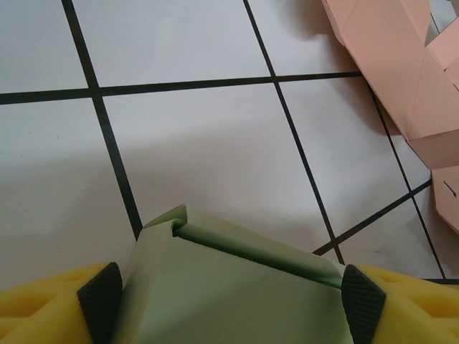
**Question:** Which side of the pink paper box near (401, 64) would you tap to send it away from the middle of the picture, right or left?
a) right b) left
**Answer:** b) left

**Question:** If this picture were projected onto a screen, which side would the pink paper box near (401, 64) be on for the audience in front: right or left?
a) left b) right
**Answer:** b) right

